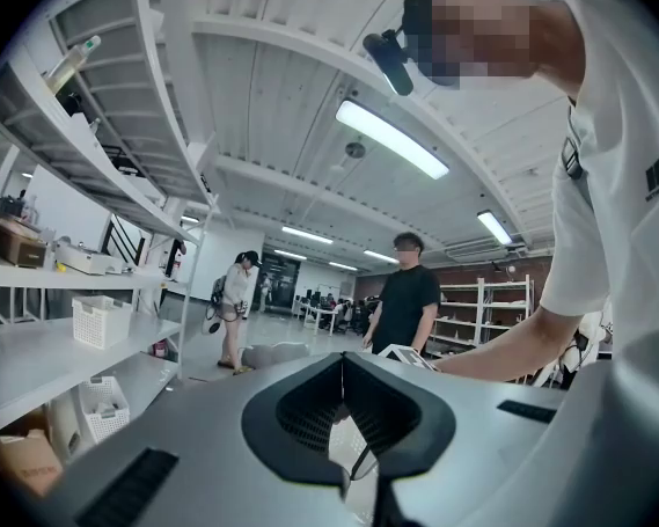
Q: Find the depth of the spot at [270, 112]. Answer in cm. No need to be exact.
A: Estimated at 161 cm.
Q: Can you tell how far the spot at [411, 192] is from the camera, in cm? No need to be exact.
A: 254 cm, roughly.
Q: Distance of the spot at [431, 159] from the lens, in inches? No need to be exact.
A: Somewhere near 55 in.
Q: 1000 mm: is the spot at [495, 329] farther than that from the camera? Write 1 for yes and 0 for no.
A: 1
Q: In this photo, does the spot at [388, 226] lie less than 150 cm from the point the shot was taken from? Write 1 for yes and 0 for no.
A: 0
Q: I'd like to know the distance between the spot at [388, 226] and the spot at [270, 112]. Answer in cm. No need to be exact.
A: 283 cm
